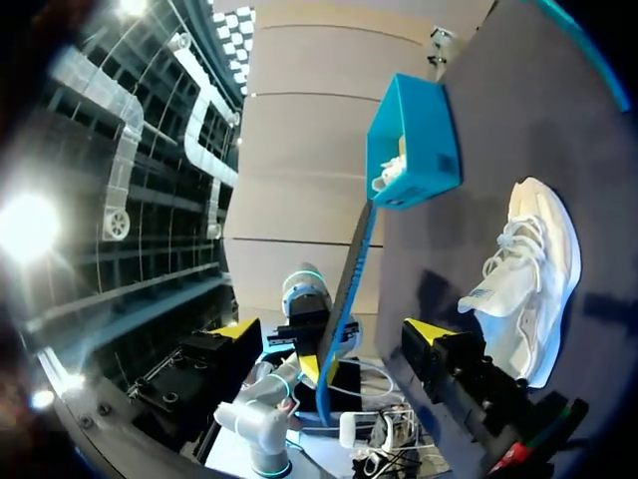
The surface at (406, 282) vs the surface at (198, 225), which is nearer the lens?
surface at (406, 282)
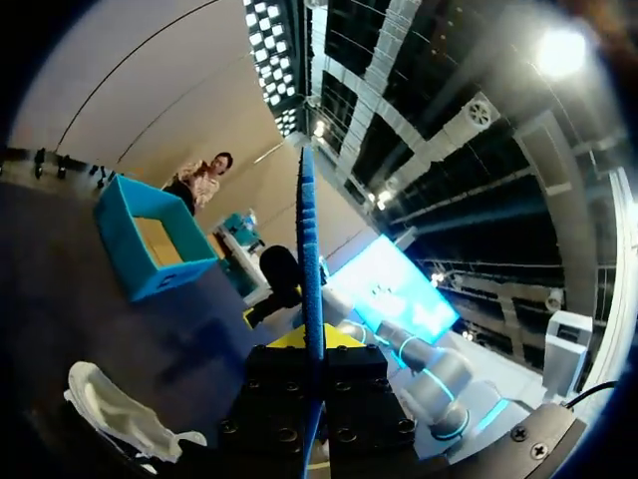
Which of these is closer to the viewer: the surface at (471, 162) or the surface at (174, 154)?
surface at (174, 154)
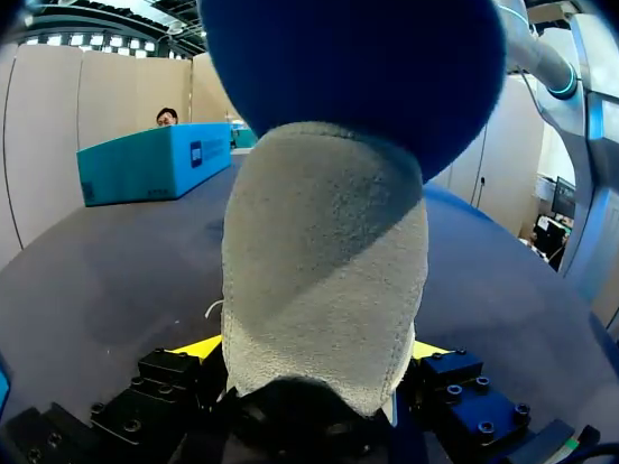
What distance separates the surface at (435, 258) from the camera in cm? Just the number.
24
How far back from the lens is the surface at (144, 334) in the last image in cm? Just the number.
13
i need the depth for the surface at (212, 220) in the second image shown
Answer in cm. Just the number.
259
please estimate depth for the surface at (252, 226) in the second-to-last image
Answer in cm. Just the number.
202
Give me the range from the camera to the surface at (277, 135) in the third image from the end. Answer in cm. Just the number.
172
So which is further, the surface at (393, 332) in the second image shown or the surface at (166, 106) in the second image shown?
surface at (166, 106) in the second image shown
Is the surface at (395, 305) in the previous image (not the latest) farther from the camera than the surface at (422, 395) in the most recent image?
Yes.
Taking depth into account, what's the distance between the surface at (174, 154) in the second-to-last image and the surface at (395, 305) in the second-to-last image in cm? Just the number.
272
